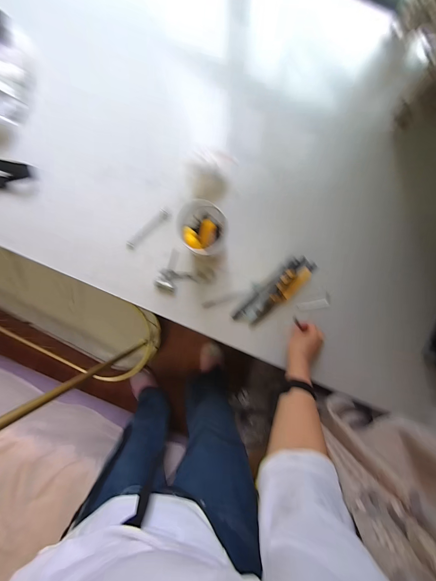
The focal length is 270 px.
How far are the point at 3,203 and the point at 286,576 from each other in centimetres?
85.2

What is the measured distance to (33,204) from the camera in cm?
67.7

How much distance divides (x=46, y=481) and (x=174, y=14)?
1.38 metres

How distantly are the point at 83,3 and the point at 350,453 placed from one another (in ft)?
3.83

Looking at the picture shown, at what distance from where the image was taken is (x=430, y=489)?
1.125 feet

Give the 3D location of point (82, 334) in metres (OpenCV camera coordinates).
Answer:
(-0.583, 0.193, 1.164)

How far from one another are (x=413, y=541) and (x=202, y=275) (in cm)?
52.6

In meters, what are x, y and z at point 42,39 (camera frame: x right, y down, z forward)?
(-0.413, -0.590, 0.661)

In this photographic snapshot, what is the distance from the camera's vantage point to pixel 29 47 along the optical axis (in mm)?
650

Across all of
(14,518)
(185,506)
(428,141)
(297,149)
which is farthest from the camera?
(297,149)

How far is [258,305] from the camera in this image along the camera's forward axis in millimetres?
611

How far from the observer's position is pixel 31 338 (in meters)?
1.15

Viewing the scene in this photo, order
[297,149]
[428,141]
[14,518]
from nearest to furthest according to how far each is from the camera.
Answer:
[428,141] < [14,518] < [297,149]

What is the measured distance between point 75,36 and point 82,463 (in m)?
1.15

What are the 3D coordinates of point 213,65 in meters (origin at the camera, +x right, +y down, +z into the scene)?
(-0.013, -0.714, 0.873)

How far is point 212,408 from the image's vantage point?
0.77 m

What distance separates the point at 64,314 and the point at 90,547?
1.00m

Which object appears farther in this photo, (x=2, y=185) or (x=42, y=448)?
(x=42, y=448)

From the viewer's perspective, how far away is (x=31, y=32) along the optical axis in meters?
0.65

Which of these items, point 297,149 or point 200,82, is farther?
point 297,149

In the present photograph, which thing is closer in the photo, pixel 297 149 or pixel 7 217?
pixel 7 217

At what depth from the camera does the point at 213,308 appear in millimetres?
632

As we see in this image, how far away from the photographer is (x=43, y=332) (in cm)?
116.2
